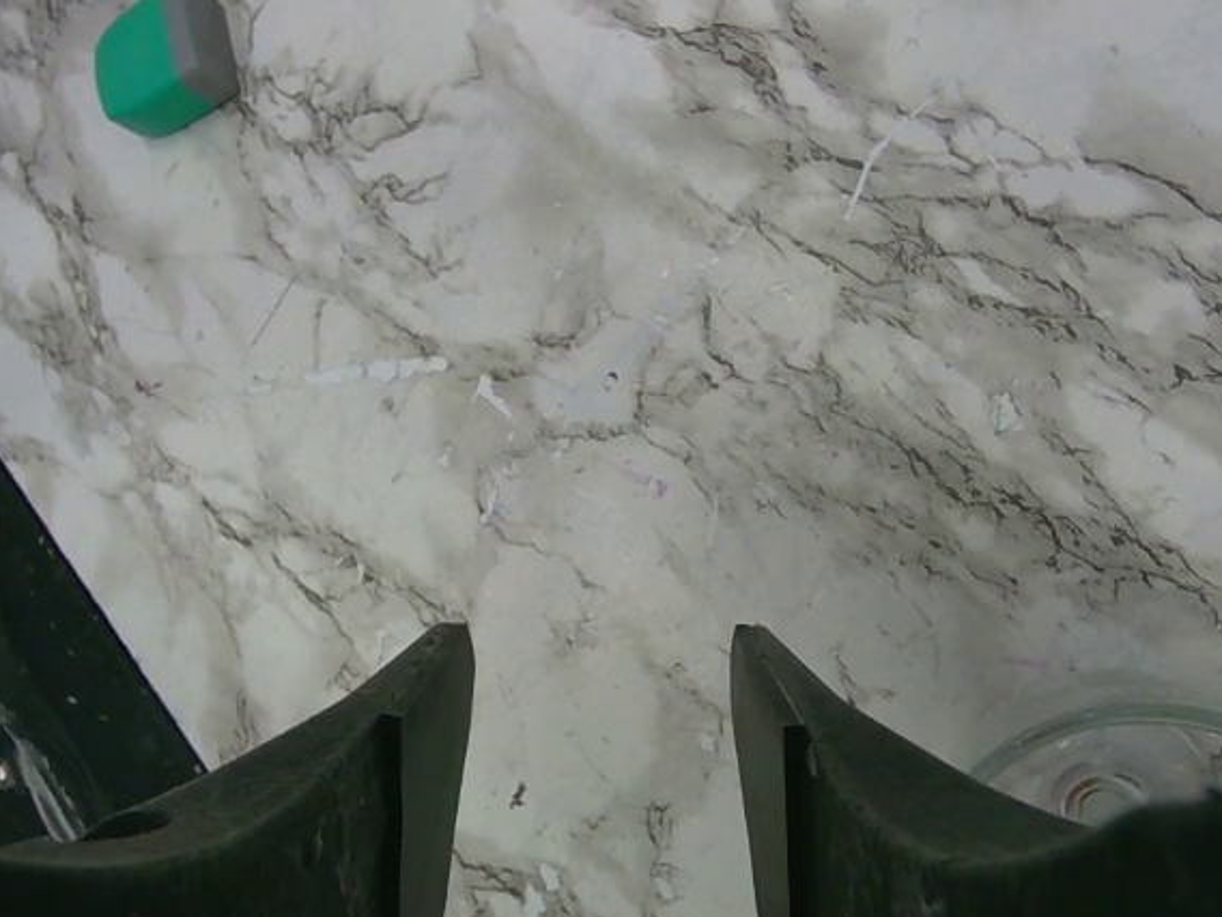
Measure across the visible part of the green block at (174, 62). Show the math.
Real span ~ 5.4 cm
Edges: (98, 80), (230, 50)
Span in the image = sqrt((230 - 98)**2 + (80 - 50)**2) = 135 px
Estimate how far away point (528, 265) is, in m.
0.306
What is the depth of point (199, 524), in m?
0.350
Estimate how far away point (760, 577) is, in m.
0.271
